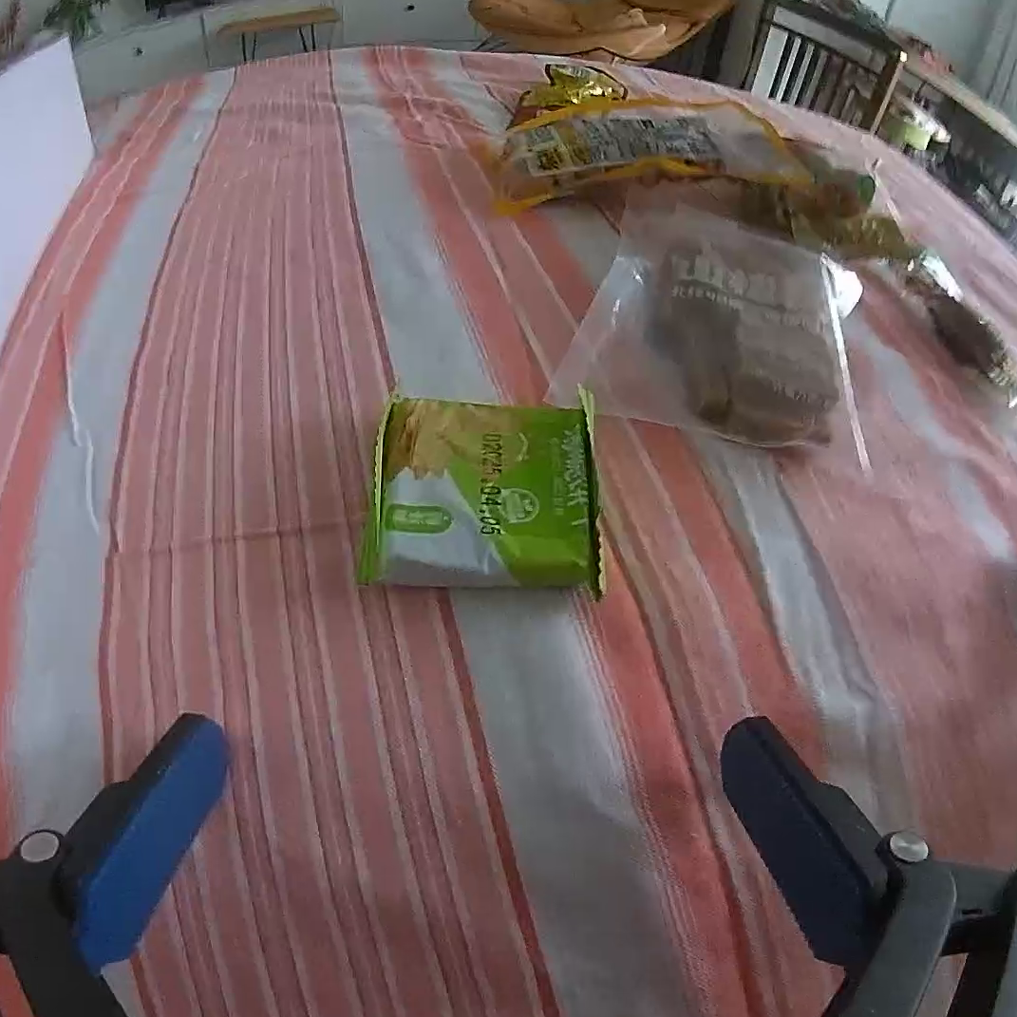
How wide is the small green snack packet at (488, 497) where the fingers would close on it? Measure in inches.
2 in
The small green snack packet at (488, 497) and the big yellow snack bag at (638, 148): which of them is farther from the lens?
the big yellow snack bag
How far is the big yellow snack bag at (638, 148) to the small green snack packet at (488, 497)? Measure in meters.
0.19 m
